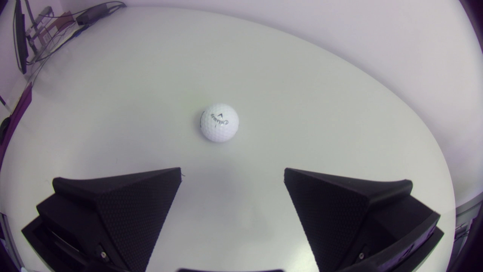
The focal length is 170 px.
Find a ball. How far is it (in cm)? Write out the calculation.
Pixel: (219, 122)
Opposite edges: (200, 123), (239, 123)
Apparent size = 239 - 200 = 39 px
True size ≈ 4.1 cm
Depth = focal length · true size / apparent size = 170 · 4.1 / 39 = 17.9 cm
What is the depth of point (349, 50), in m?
0.307
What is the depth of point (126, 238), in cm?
4.5
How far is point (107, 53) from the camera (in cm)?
31.3
